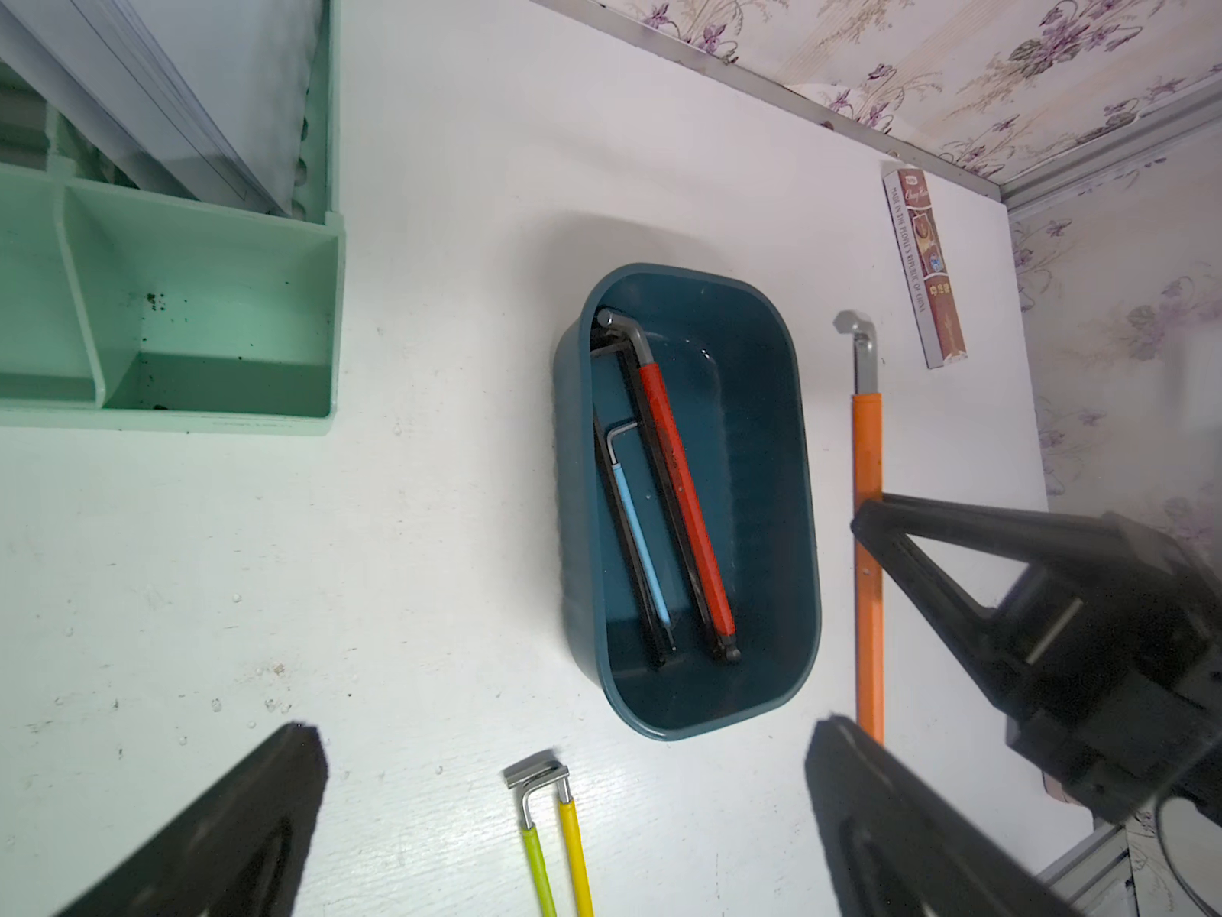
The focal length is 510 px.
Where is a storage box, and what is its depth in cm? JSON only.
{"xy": [932, 294], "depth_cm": 52.6}
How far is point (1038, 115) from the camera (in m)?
0.588
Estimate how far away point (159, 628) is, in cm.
23.4
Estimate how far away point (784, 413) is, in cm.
35.4
